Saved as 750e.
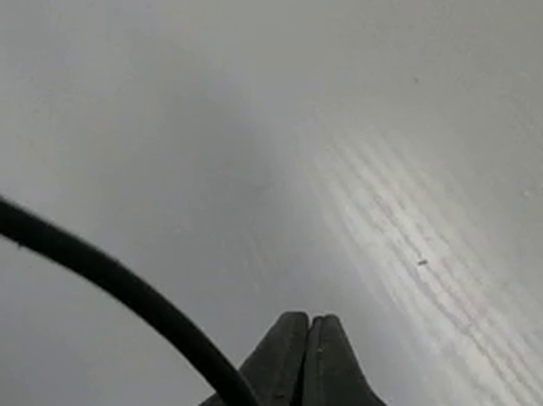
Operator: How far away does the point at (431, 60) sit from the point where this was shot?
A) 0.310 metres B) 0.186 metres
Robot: A)
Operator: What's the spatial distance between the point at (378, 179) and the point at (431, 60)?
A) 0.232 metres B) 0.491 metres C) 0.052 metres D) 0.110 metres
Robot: C)
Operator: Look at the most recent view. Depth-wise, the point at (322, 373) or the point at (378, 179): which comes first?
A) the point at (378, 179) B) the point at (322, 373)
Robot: B)
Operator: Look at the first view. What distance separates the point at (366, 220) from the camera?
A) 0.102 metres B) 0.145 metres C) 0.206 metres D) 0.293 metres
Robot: D)
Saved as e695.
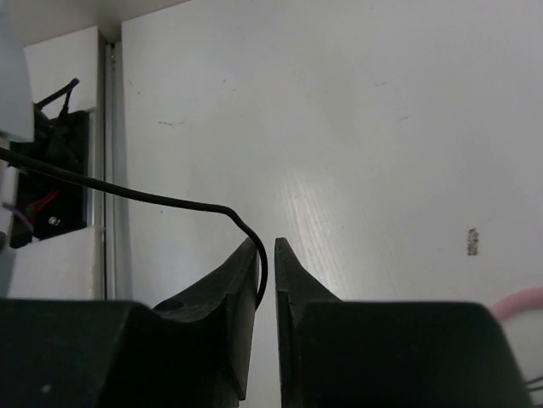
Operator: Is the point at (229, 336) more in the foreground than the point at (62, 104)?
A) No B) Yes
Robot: B)
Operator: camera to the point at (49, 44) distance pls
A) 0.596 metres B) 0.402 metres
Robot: A)
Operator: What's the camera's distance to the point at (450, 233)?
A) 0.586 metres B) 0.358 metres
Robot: B)
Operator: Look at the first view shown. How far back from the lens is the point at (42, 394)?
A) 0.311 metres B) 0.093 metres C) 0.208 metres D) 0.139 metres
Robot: A)
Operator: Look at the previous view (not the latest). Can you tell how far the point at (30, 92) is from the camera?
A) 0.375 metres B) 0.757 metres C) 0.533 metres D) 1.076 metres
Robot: A)
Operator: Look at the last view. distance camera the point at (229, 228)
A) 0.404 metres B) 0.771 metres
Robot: A)
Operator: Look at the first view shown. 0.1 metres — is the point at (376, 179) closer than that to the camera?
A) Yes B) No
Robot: B)
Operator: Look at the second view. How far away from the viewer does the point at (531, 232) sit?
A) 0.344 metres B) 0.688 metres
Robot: A)
